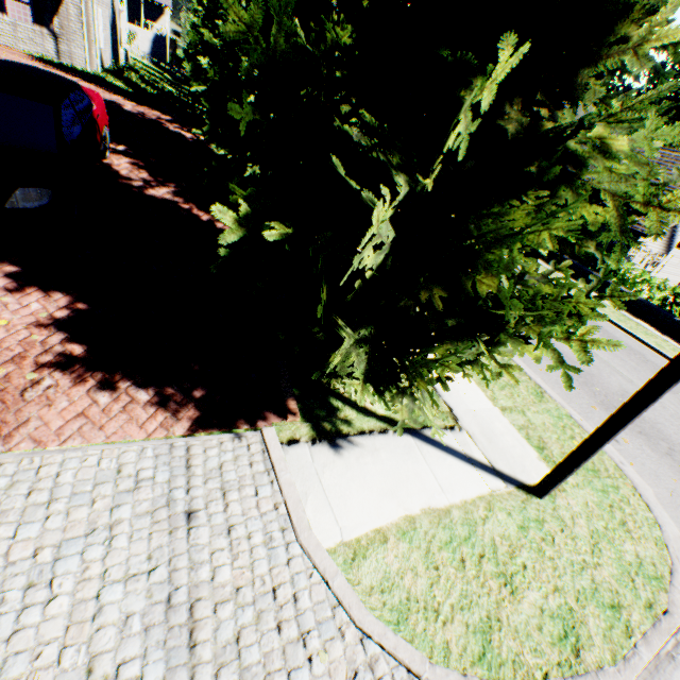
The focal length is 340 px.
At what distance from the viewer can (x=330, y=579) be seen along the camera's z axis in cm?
340

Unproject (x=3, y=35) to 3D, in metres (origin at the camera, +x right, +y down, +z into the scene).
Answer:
(-14.79, -13.39, 14.95)

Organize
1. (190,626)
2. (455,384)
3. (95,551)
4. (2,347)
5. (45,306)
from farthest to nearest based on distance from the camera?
(455,384) → (45,306) → (2,347) → (95,551) → (190,626)

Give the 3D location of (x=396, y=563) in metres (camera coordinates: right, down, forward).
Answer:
(0.62, 2.45, 3.72)

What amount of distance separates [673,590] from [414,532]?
3.70m

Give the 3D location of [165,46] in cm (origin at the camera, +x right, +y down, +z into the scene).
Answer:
(-2533, -4258, 4928)

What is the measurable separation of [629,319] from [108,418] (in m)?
19.6

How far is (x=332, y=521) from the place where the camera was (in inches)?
153

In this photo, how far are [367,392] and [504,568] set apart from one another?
284 cm

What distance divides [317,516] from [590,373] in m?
9.32

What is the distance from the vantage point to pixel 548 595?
13.0ft

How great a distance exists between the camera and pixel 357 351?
3717 mm

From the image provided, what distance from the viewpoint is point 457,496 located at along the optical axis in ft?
15.4

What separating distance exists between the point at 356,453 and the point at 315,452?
0.60m

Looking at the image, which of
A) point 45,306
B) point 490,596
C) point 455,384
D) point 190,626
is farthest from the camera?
point 455,384

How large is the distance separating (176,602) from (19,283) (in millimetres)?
4963

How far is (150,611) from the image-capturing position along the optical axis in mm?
2846

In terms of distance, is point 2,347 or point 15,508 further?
point 2,347

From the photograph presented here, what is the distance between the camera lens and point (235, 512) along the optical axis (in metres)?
3.70

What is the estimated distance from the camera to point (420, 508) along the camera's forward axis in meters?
4.36

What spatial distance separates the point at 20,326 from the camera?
14.9 ft

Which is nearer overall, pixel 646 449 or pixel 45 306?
pixel 45 306

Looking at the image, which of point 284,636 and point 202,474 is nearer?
point 284,636
